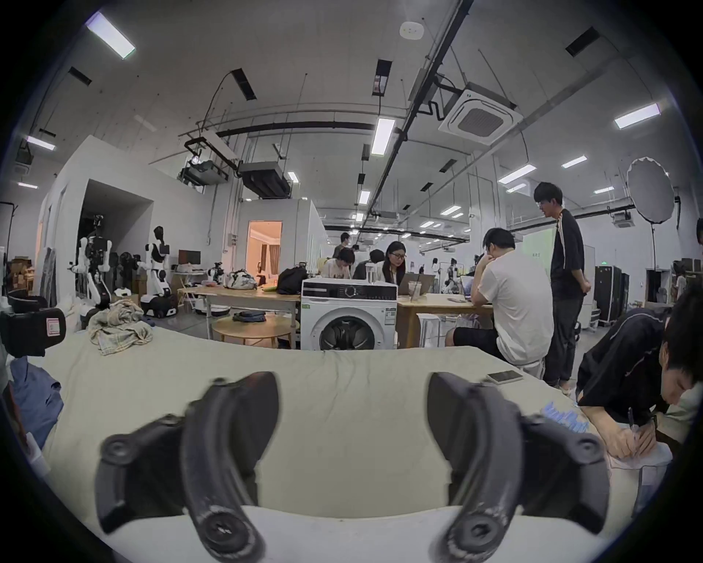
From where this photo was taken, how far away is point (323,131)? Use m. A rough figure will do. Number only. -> 5.2
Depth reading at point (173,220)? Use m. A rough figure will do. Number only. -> 3.8
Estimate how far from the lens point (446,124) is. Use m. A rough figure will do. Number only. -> 2.4
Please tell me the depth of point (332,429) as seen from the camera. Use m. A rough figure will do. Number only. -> 0.4
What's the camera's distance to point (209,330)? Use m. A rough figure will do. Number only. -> 1.5
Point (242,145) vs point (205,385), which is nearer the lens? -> point (205,385)
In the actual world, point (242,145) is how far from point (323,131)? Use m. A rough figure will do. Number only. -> 2.5
